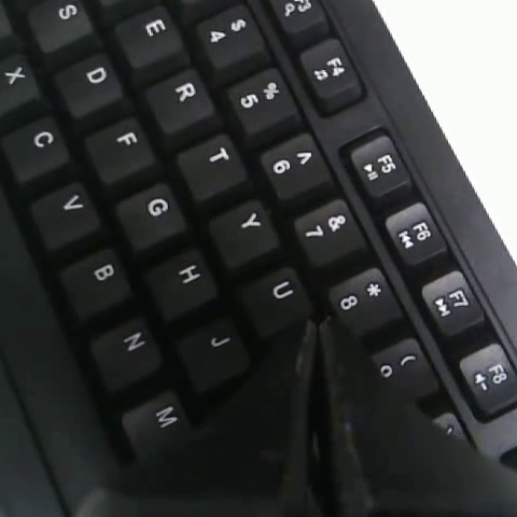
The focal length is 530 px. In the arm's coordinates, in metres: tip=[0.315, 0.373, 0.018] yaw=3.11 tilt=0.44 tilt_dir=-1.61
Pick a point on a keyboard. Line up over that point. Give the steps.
Keyboard: at (201, 177)
Spot straight below the gripper: (316, 379)
Offset right in the picture ≈ -0.030 m
Offset up in the picture ≈ 0.049 m
Picture right, in the arm's axes = (cos(yaw), sin(yaw)) = (cos(3.11), sin(3.11)) = (-1.000, 0.032)
Picture up, in the arm's axes = (-sin(yaw), cos(yaw)) = (-0.032, -1.000)
Move = offset right × picture right + offset up × picture up = -0.030 × (-1.000, 0.032) + 0.049 × (-0.032, -1.000) = (0.028, -0.050) m
Target = tip + move = (0.315, 0.373) + (0.028, -0.050) = (0.343, 0.323) m
Length of the move = √(0.028² + (-0.050)²) = 0.057 m
Lined up before moving (within 0.02 m)? 0.057 ≥ 0.02, so no
